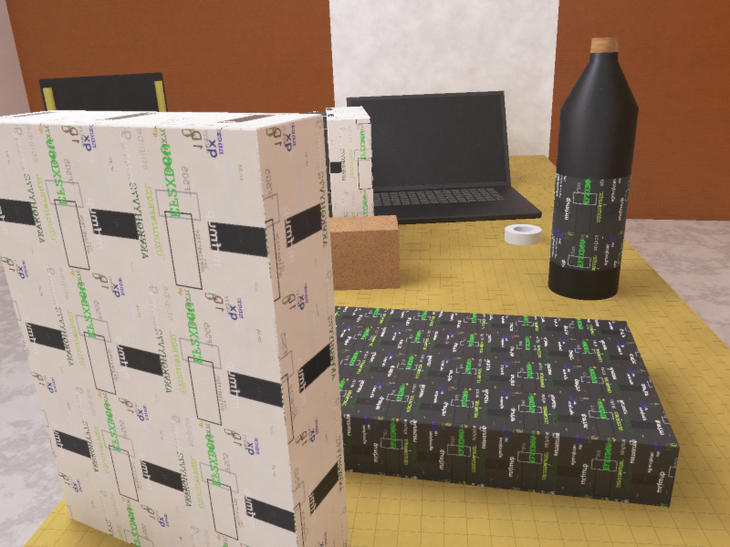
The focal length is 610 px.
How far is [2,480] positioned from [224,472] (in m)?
1.364

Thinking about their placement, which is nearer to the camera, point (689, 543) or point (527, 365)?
point (689, 543)

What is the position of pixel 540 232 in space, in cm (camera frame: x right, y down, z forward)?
(28.6, -6.6, 99.1)

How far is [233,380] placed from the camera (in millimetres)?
315

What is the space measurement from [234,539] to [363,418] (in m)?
0.132

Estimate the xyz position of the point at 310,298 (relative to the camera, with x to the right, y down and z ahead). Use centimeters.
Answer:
(-2.8, 1.3, 31.4)

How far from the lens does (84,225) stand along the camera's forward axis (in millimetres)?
327

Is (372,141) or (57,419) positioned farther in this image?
(372,141)

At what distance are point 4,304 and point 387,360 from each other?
2403 millimetres

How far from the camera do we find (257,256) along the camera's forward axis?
0.279m

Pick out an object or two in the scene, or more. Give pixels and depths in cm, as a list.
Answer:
- laptop (442, 158): 134.9 cm
- box (350, 161): 85.3 cm

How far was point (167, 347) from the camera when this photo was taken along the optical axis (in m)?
0.329

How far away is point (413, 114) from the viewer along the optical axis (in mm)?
1358

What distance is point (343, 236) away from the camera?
0.807 metres

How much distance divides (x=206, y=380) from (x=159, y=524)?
0.437 feet

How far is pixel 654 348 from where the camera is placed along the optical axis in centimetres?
64.5

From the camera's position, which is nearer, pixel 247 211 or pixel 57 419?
pixel 247 211

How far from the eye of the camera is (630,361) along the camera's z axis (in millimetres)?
519
